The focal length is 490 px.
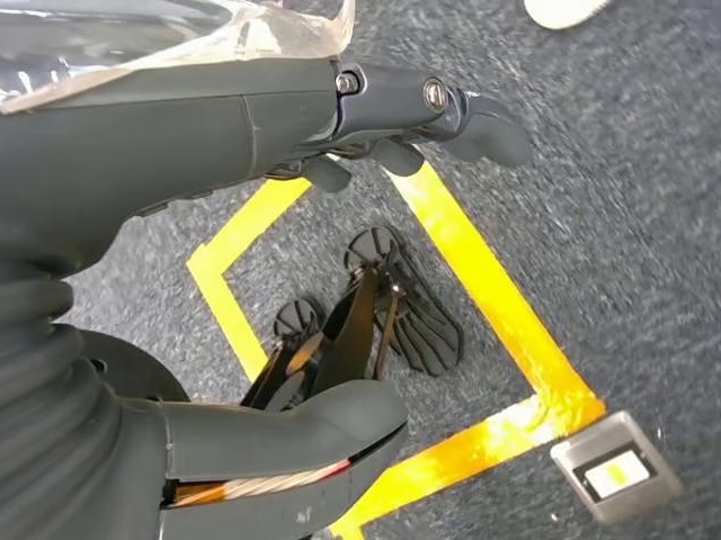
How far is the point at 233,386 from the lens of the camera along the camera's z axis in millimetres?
897

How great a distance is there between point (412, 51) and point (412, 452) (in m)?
0.573

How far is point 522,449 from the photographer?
635mm

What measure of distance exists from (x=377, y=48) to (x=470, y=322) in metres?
0.402

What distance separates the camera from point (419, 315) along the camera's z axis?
674 mm

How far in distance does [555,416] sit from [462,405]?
126 millimetres

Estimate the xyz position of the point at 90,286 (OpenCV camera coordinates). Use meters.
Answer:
(-0.569, 0.035, 1.077)

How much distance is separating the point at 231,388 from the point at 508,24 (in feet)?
2.406

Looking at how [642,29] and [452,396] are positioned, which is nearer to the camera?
[642,29]

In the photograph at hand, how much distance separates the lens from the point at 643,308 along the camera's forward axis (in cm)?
54.6

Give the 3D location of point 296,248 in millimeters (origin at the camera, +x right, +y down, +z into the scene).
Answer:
(-100, -35, 792)

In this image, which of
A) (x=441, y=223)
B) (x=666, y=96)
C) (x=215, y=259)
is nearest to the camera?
(x=666, y=96)

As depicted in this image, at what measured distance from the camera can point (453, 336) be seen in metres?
0.657

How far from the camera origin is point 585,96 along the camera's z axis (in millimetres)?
555

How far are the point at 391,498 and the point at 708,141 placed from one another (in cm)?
64.4

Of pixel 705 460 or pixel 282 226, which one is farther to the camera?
pixel 282 226

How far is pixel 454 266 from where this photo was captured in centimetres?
65.8

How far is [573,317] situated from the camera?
1.926ft

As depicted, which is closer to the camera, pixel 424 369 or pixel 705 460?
pixel 705 460

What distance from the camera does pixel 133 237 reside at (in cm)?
99.2

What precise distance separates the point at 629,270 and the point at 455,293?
0.218 metres

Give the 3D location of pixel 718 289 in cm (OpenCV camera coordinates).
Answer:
(39.6, 2.2, 50.6)

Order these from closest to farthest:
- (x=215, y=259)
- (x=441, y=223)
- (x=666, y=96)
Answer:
(x=666, y=96), (x=441, y=223), (x=215, y=259)
